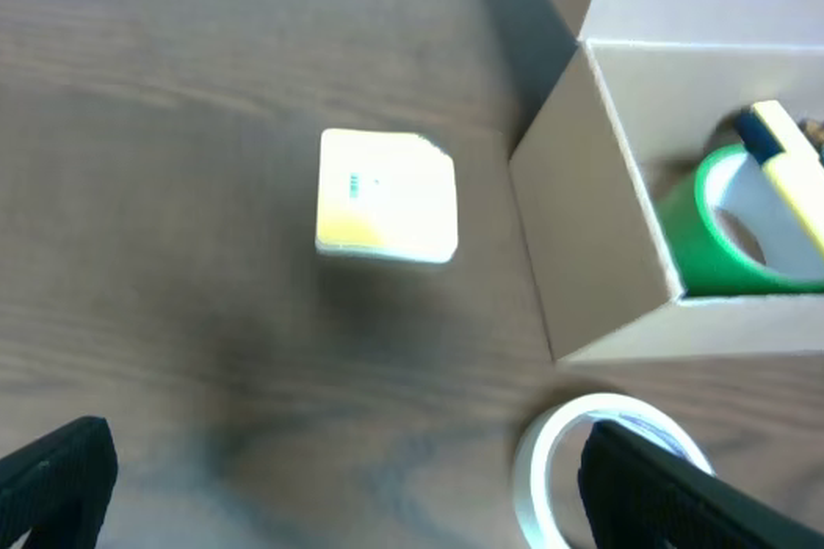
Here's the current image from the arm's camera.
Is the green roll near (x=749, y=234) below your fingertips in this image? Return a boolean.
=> false
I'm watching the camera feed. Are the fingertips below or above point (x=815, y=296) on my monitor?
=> below
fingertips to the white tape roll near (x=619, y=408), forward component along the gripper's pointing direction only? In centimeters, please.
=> ~12.3 centimeters
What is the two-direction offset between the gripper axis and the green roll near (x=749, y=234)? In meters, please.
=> right by 0.262 meters; down by 0.051 meters
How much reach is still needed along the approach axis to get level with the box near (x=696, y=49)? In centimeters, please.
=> ~20.9 centimeters
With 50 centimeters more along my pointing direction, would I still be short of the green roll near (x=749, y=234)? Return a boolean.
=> false
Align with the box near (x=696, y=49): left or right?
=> right
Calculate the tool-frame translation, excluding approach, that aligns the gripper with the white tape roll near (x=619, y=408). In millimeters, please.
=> right by 137 millimeters; down by 100 millimeters
